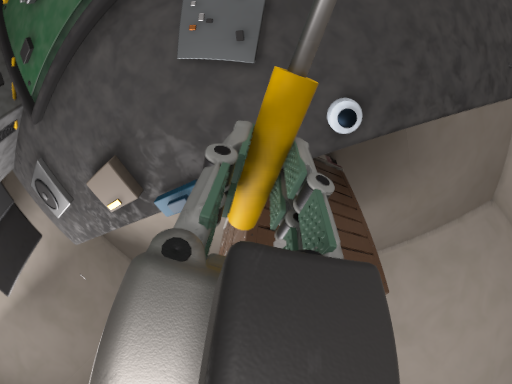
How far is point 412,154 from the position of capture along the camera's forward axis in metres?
1.05

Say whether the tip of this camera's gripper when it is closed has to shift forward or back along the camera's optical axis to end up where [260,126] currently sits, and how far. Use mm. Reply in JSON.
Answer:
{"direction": "back", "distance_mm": 20}

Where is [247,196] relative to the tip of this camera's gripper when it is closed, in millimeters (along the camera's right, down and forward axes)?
(-10, 18, 11)

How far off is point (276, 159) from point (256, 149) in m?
0.01

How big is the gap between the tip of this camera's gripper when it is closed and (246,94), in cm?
22.2

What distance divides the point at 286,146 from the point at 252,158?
2.4 centimetres

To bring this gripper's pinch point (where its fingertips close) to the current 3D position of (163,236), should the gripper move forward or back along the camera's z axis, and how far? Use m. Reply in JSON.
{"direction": "back", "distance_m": 0.085}

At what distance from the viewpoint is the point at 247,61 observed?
257 millimetres

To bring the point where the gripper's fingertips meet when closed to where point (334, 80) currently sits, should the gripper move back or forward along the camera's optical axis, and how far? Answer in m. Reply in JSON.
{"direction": "forward", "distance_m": 0.134}

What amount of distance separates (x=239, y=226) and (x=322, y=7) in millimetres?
171

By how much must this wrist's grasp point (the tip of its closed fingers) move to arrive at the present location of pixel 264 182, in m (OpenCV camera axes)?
(0.002, 0.008, 0.002)

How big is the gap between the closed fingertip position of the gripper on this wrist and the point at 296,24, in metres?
0.26

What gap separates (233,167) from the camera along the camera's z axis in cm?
9.4

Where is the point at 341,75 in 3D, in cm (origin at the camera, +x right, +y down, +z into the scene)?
(13.9, -19.0, 26.2)

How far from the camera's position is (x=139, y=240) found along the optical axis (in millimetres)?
1954

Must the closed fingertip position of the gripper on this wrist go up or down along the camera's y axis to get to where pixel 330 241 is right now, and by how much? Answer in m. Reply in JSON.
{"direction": "down", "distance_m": 0.033}

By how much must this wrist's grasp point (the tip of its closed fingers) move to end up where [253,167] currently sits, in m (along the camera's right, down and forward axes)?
(-0.006, -0.002, -0.004)

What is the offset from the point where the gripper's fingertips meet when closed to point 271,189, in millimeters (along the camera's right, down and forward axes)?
(8, 12, 16)

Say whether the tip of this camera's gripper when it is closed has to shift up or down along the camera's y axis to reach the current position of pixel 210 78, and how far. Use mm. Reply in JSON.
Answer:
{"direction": "up", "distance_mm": 174}

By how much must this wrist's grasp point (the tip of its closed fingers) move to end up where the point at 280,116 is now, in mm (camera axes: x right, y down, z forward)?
(10, -29, -30)
